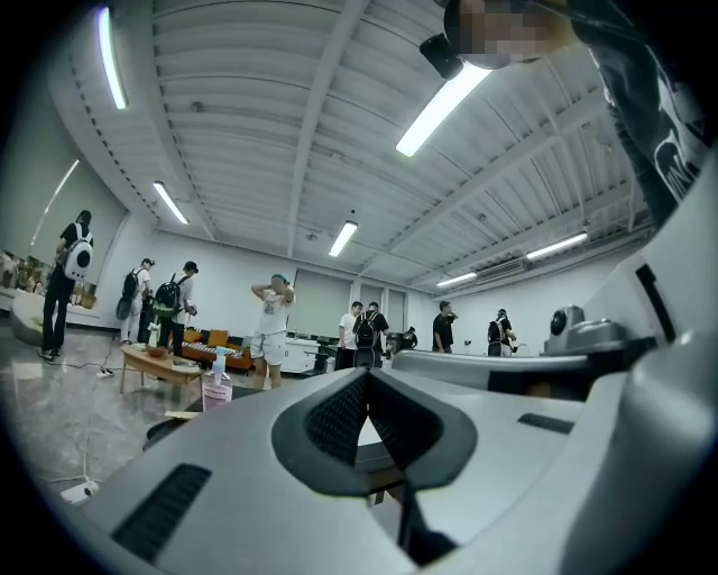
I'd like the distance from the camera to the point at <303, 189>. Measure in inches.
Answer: 83.0 in
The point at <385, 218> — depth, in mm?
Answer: 2598 mm
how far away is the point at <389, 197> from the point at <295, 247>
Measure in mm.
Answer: 2512 mm
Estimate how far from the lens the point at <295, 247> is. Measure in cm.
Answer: 373.8 cm
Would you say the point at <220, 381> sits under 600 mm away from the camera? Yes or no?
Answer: yes
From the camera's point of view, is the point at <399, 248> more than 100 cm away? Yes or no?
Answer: yes
